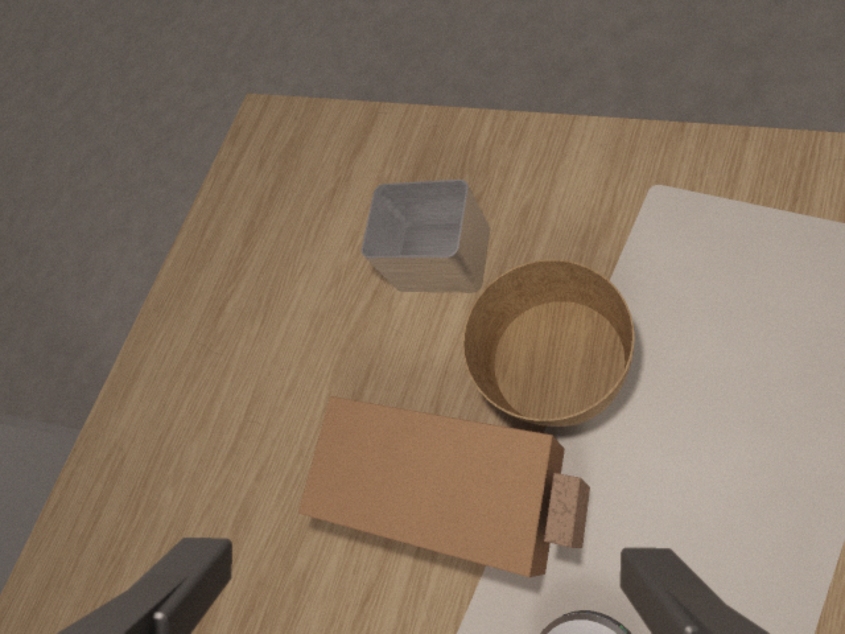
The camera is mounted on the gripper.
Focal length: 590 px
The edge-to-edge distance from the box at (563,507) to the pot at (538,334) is 38 mm.
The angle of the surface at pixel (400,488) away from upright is 90 deg.
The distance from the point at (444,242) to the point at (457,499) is 278 mm.
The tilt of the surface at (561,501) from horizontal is 0 deg.
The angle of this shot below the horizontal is 61 deg.
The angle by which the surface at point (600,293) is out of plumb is 7 deg.
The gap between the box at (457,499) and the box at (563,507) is 6 mm.
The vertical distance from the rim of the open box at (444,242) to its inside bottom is 80 mm.
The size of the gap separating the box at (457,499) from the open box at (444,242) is 132 mm.
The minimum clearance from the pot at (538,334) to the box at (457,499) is 8 mm.
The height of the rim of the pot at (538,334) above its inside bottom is 70 mm.
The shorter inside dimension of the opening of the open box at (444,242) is 76 mm.
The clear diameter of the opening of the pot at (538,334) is 134 mm.
